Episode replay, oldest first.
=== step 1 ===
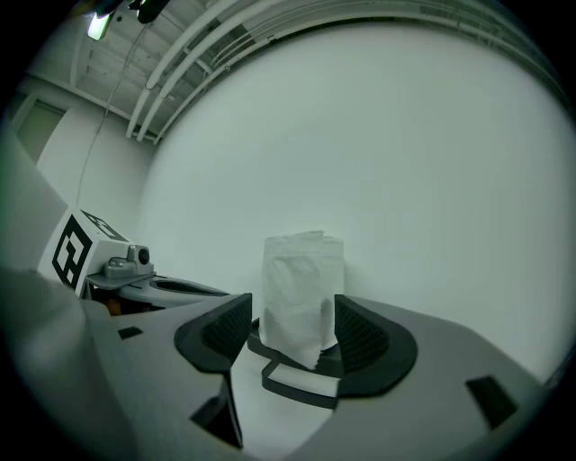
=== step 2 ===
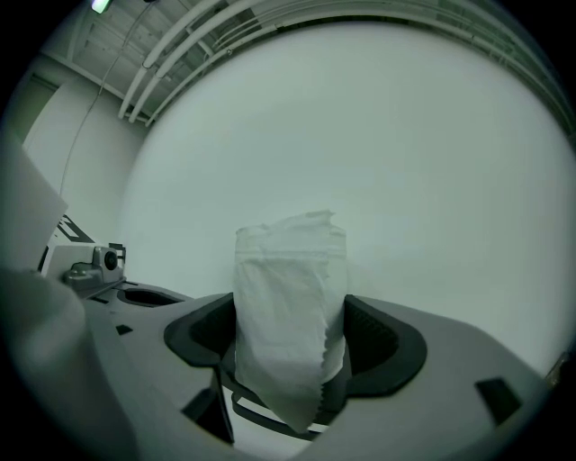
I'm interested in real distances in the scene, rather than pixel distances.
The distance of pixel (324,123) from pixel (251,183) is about 6.1 inches.
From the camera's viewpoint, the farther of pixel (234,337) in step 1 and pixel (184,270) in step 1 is pixel (184,270) in step 1.
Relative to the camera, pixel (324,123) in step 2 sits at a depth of 7.3 inches.
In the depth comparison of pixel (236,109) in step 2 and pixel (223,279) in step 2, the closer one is pixel (223,279) in step 2.
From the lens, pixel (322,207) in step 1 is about 8.2 inches away.
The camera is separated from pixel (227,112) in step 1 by 17.5 inches.
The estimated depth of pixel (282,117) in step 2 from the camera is 8.6 inches.
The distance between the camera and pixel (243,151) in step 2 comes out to 9.0 inches.
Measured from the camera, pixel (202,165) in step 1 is 16.2 inches away.
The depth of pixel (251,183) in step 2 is 8.2 inches.
